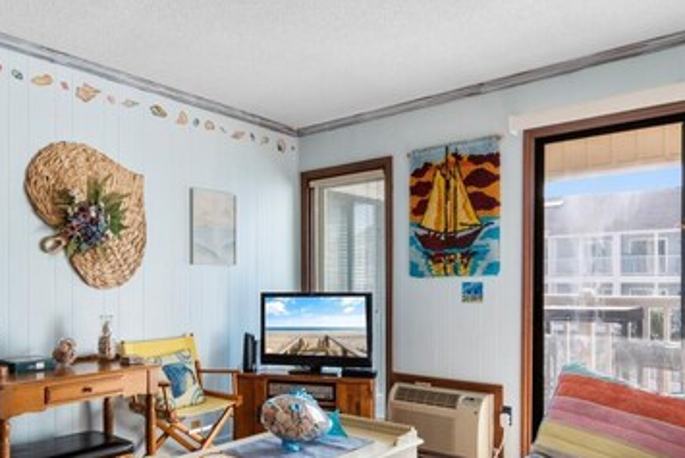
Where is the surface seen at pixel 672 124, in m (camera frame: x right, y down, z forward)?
(1.77, -0.55, 3.45)

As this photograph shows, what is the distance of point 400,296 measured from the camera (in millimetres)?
4105

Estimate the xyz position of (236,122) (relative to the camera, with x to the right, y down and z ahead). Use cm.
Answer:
(-83, -80, 420)

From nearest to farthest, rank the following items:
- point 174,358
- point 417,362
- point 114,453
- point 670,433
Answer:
point 670,433
point 114,453
point 174,358
point 417,362

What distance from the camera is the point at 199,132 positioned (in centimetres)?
389

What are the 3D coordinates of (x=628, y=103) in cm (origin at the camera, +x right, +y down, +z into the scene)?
(150, -65, 336)

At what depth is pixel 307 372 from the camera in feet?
12.2

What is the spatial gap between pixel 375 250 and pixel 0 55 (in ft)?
9.53

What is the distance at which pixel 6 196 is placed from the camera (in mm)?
2720

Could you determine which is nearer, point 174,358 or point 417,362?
point 174,358

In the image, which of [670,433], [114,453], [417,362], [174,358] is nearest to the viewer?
[670,433]

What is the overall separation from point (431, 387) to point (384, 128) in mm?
1923

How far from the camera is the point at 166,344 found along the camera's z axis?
335cm

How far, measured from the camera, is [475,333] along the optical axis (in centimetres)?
377

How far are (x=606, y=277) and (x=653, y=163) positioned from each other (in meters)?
0.68

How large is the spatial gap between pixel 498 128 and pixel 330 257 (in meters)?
1.68

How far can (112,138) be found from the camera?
329 centimetres

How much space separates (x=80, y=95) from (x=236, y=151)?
1293mm

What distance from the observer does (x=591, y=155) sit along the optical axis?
3.68 meters

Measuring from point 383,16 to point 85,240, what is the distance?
1.98 metres

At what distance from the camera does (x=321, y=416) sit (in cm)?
192

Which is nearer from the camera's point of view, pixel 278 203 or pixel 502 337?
pixel 502 337
